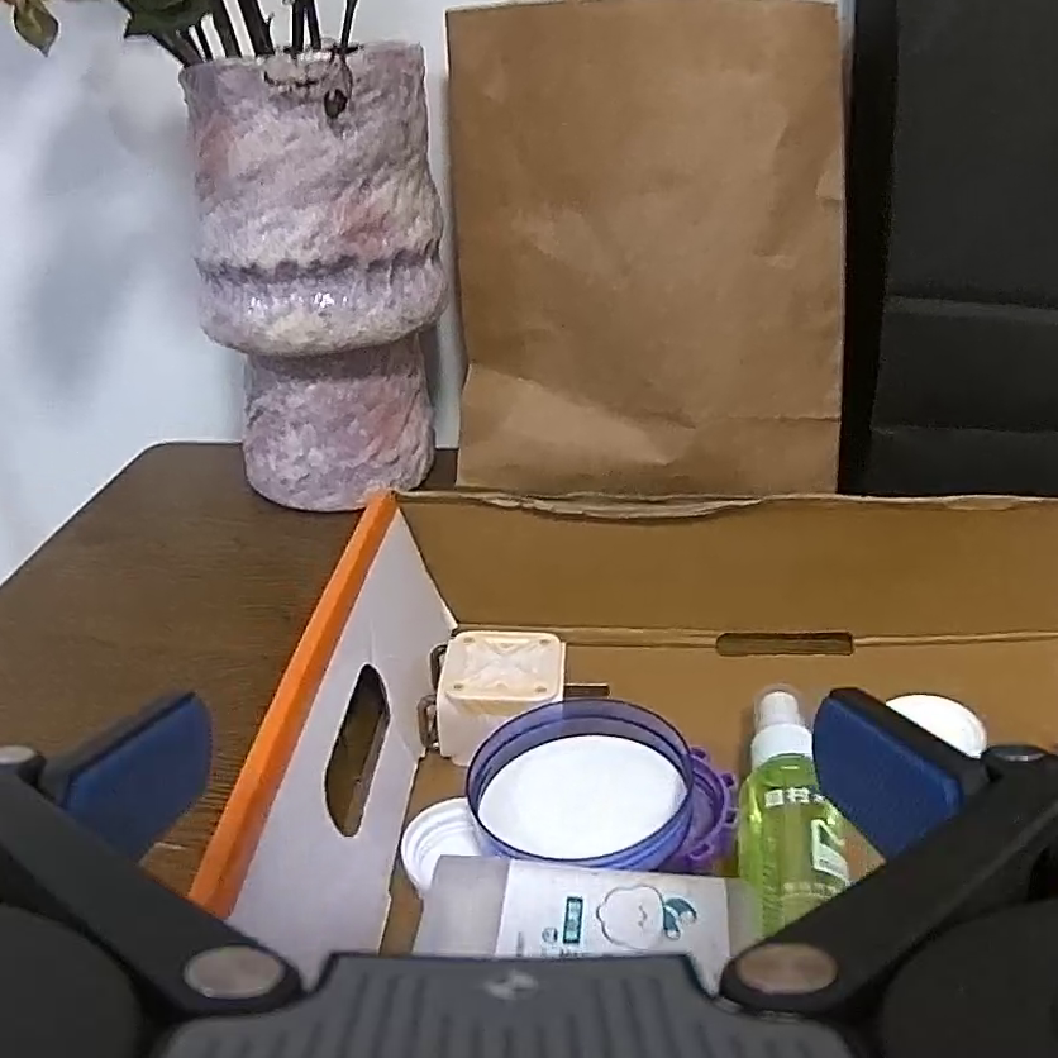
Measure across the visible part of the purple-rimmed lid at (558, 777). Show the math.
True span ≈ 6.9 cm
Edges: (468, 768), (696, 793)
Span in pixels = sqrt((696 - 468)^2 + (793 - 768)^2) = 229 px
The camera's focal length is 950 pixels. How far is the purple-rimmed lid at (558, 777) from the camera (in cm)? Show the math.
Distance = focal length * true span / span in pixels = 950 * 6.9 / 229 = 28.6 cm
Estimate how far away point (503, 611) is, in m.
0.384
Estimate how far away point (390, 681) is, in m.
0.311
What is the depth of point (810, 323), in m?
0.458
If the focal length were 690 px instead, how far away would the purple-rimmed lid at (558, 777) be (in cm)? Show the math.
Distance = focal length * true span / span in pixels = 690 * 6.9 / 229 = 20.8 cm
